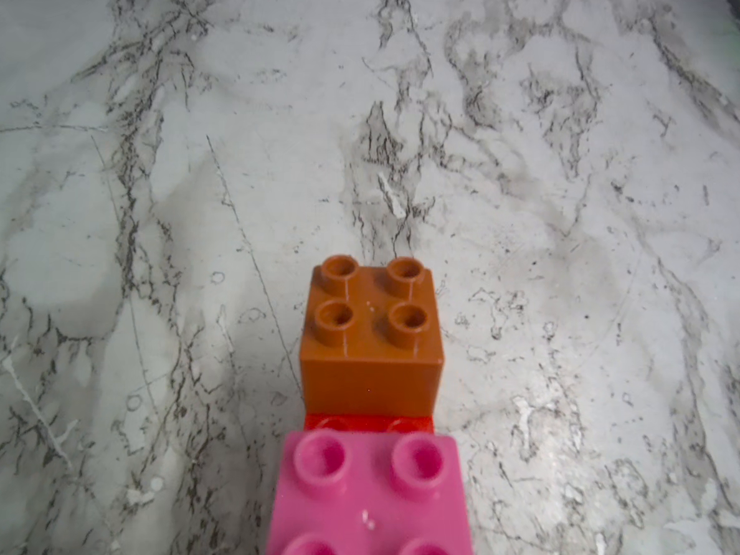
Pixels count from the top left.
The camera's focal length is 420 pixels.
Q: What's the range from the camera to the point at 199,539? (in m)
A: ~0.115 m
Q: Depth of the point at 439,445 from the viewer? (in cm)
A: ~7.1 cm
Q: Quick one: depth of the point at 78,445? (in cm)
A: ~12.5 cm
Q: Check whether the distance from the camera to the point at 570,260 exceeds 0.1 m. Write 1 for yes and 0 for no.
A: 1
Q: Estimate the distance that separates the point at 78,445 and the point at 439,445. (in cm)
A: ~12.0 cm
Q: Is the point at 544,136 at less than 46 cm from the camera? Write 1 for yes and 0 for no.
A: 1
